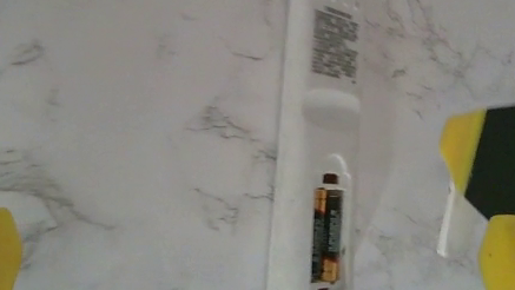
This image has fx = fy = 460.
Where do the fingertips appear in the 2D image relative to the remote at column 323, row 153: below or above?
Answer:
below
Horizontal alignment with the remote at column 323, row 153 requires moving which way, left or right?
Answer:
right
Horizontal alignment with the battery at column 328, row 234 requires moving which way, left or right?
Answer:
right
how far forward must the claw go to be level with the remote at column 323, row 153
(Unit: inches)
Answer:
4.8 inches
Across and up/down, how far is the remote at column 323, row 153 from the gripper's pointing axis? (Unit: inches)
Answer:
1.4 inches right; 2.8 inches down
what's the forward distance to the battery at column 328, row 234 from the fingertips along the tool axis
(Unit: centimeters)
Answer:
10.0 centimeters
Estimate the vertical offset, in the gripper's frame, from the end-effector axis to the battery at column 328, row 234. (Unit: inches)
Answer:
4.1 inches down
